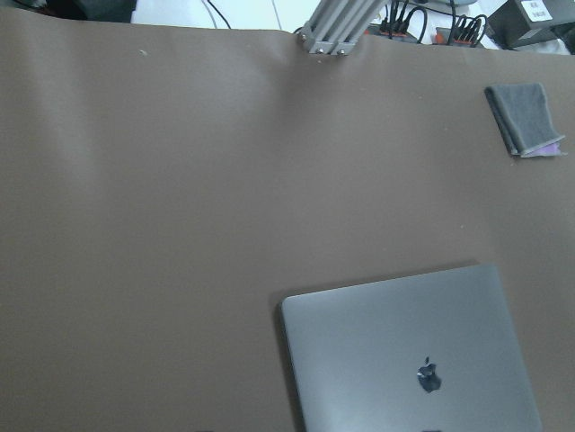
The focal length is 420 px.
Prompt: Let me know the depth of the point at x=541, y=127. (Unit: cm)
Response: I'd estimate 66.8cm.

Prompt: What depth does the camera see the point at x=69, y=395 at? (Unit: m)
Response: Maybe 0.337m.

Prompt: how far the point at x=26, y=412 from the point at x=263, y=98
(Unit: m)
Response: It comes to 0.379m.

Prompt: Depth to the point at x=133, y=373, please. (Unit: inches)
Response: The camera is 14.1in from the point at x=133, y=373.

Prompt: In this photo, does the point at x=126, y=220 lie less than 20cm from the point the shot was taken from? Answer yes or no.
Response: no

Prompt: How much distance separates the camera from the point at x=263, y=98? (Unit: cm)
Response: 48.9cm.

